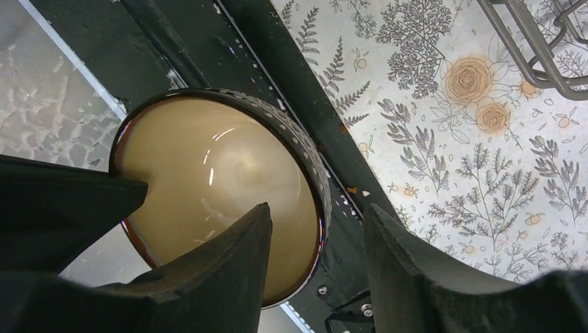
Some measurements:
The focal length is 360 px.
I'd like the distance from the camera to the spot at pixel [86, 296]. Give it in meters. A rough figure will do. 0.04
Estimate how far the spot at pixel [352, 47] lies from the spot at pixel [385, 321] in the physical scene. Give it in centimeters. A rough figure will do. 24
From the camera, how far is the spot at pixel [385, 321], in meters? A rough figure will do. 0.10
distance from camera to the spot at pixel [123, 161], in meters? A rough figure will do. 0.18
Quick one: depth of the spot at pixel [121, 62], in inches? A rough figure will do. 12
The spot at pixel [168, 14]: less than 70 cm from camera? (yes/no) yes
